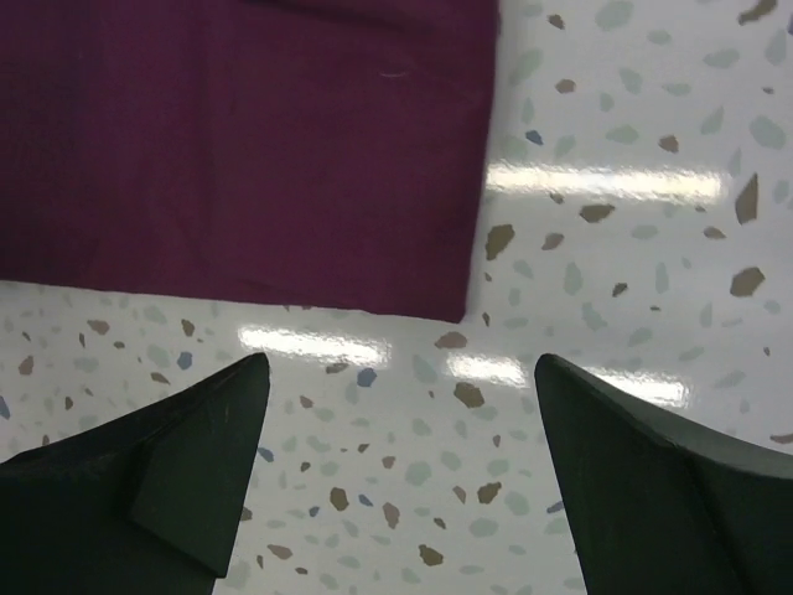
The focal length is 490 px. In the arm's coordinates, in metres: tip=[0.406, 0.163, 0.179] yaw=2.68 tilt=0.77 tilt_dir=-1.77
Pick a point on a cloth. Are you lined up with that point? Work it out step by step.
Cloth: at (276, 151)
Going straight down, the gripper lands at: (467, 300)
Offset right in the image ≈ -0.113 m
Offset up in the image ≈ 0.089 m
Image right, in the arm's axes = (cos(yaw), sin(yaw)) = (cos(2.68), sin(2.68)) = (-0.895, 0.445)
Image up, in the arm's axes = (-sin(yaw), cos(yaw)) = (-0.445, -0.895)
Move = offset right × image right + offset up × image up = -0.113 × (-0.895, 0.445) + 0.089 × (-0.445, -0.895) = (0.062, -0.130) m
Target = tip + move = (0.406, 0.163) + (0.062, -0.130) = (0.468, 0.033) m
Distance to move = √(0.062² + (-0.130)²) = 0.144 m
Lined up (within 0.02 m)? 0.144 ≥ 0.02, so no
